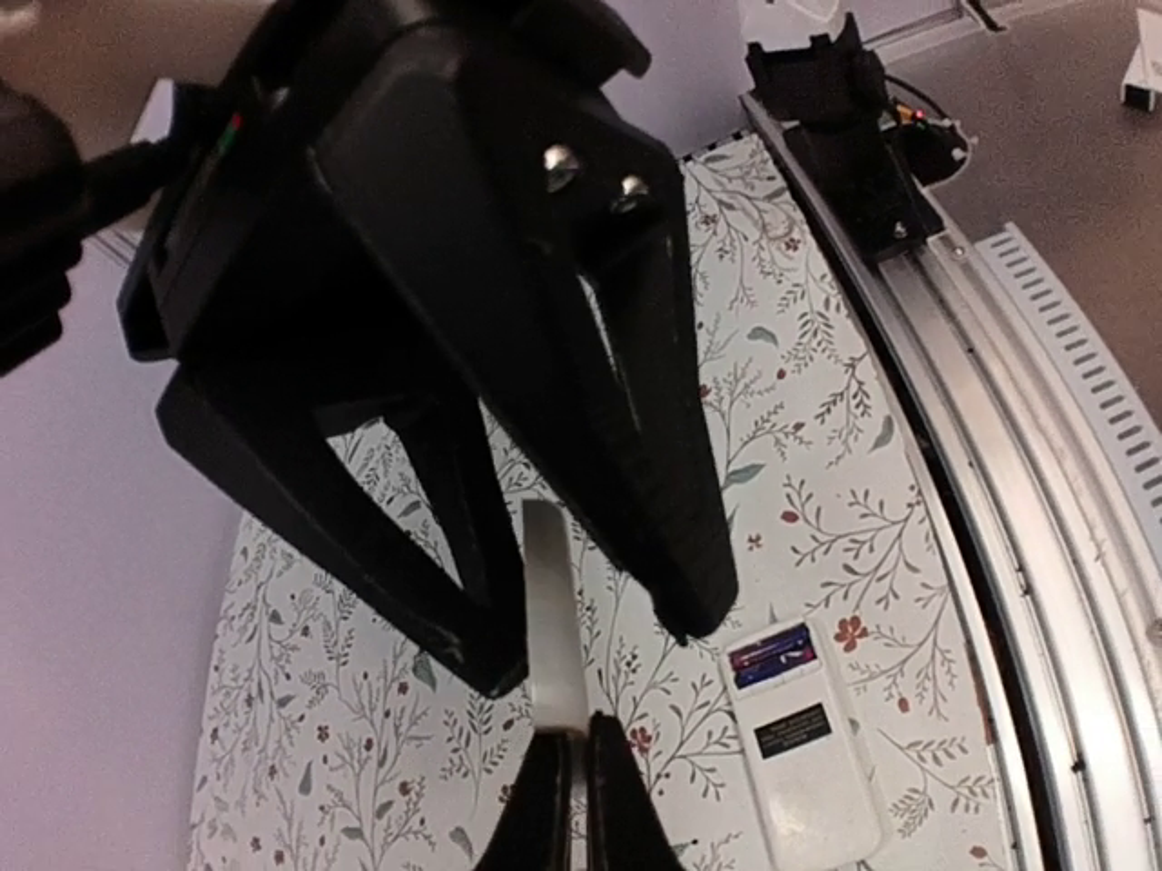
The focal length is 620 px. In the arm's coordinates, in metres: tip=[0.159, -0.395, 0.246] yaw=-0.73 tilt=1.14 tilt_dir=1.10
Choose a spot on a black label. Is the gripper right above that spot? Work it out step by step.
Black label: pixel (805, 726)
Spot straight below the gripper: (808, 773)
Gap right in the image: about 0.000 m
Gap up in the image: about 0.024 m
Image right, in the arm's axes = (cos(yaw), sin(yaw)) = (cos(-0.73), sin(-0.73)) = (0.745, -0.667)
Image up, in the arm's axes = (-sin(yaw), cos(yaw)) = (0.667, 0.745)
Move = gap right * image right + gap up * image up = 0.000 * (0.745, -0.667) + 0.024 * (0.667, 0.745) = (0.016, 0.018) m
Goal = tip + move = (0.159, -0.395) + (0.016, 0.018) = (0.175, -0.377) m
Distance to move = sqrt(0.016^2 + 0.018^2) = 0.024 m
Lined up (within 0.02 m)? 0.024 >= 0.02, so no
